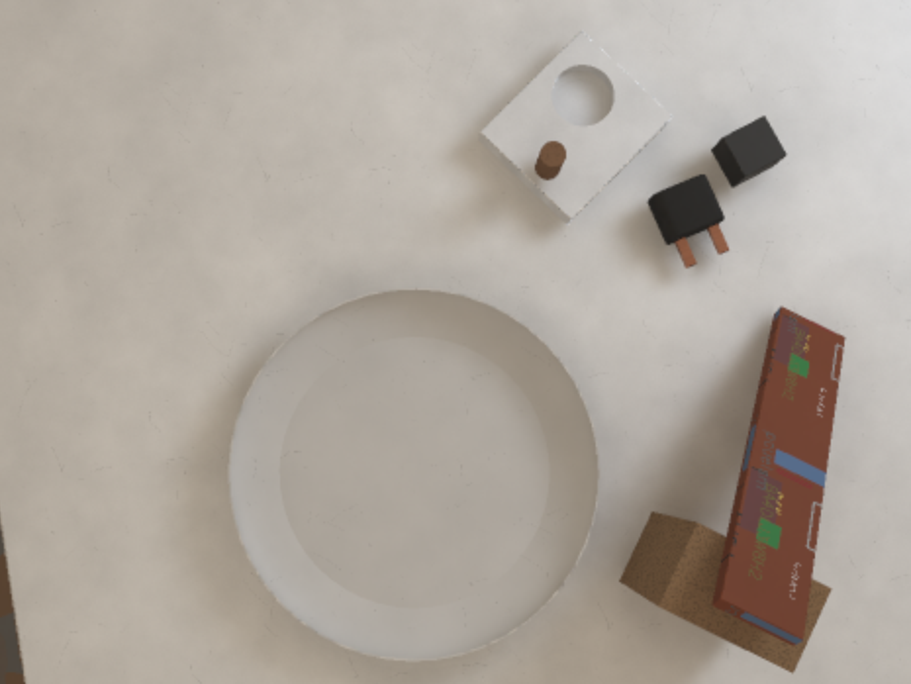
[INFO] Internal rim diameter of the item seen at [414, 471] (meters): 0.219
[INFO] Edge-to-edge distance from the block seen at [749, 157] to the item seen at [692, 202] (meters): 0.016
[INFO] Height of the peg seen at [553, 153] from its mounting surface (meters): 0.026
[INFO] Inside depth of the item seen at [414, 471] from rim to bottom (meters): 0.018
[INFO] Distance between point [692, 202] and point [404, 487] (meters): 0.246
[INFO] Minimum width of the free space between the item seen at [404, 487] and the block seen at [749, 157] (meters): 0.157
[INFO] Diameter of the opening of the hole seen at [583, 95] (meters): 0.039
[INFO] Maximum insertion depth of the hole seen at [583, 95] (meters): 0.009
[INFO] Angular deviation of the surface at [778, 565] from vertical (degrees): 56
